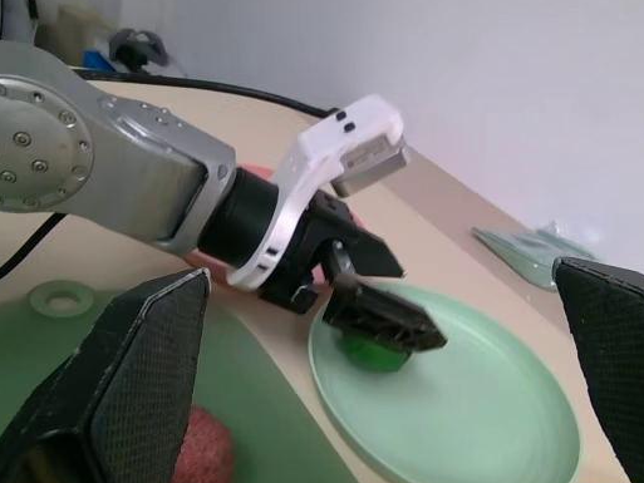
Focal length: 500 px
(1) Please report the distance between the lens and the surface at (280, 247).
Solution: 255 millimetres
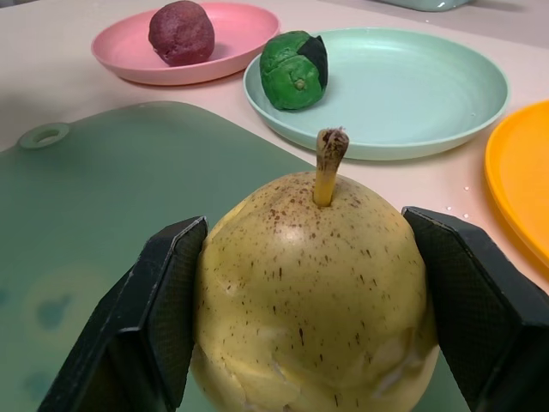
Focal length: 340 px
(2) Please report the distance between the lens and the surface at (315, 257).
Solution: 68 millimetres
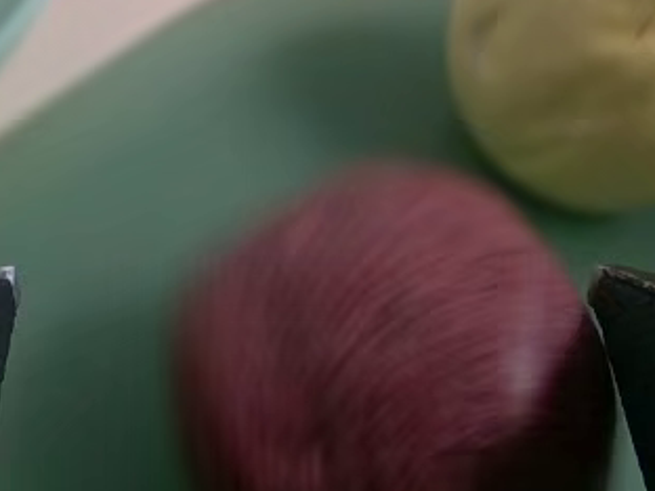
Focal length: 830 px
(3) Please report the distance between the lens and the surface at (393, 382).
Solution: 84 millimetres
